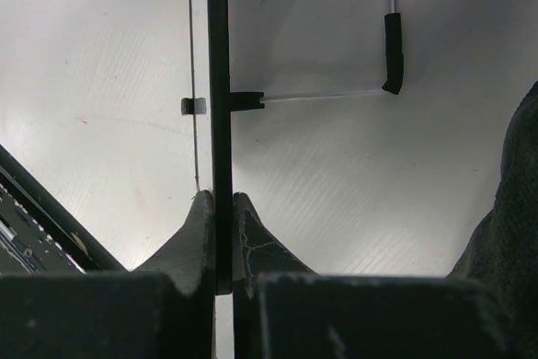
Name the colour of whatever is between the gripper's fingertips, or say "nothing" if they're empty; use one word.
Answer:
Black
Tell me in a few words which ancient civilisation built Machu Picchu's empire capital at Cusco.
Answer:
The Inca
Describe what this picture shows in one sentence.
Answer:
Dark gripper fingers are at a long black strip above a white surface, with a thin clear rod joined to black connectors beyond it and dark fabric at the right edge.
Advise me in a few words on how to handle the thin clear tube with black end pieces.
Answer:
Grip it gently to avoid bending
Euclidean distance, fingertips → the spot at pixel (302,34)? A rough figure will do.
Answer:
192 mm
